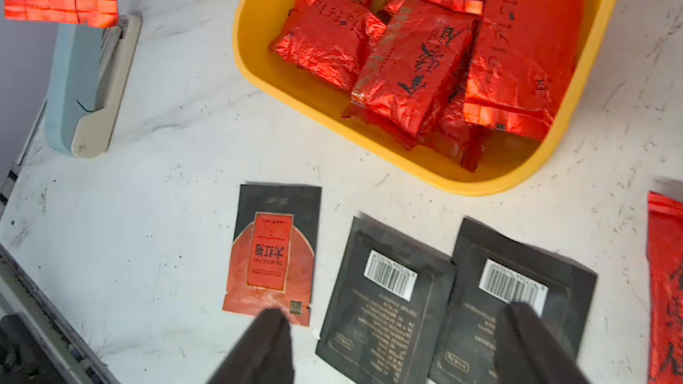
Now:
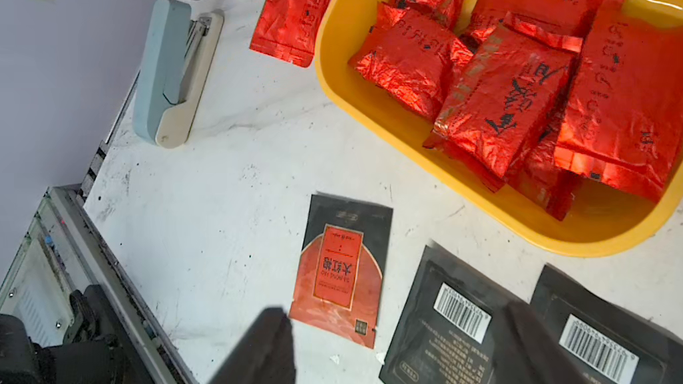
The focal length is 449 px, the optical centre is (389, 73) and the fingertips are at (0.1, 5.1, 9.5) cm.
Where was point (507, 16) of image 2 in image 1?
out of view
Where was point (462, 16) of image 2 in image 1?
out of view
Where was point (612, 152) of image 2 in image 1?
[513, 102]
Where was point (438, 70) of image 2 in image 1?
[354, 44]
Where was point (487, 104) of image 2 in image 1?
[399, 69]
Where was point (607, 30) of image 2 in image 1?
out of view
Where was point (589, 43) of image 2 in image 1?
[488, 5]
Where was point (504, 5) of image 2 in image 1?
out of view
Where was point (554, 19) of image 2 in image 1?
out of view
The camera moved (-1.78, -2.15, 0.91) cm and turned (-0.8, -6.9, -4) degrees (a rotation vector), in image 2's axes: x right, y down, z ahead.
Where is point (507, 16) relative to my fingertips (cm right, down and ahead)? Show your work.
In image 1: out of view, so can't triangulate
Depth ≈ 28.7 cm
Right of the camera ≈ 7.5 cm
Down from the camera ≈ -3.4 cm
From the fingertips = (right, down, depth) − fingertips = (7.5, -3.4, 28.7) − (0.1, 5.1, 9.5) = (7.4, -8.5, 19.2) cm
Between the fingers? no
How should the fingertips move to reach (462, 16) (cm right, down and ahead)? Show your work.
In image 1: out of view, so can't triangulate
Depth ≈ 33.7 cm
Right of the camera ≈ 5.5 cm
Down from the camera ≈ -4.0 cm
From the fingertips = (right, down, depth) − fingertips = (5.5, -4.0, 33.7) − (0.1, 5.1, 9.5) = (5.4, -9.1, 24.2) cm
Between the fingers? no
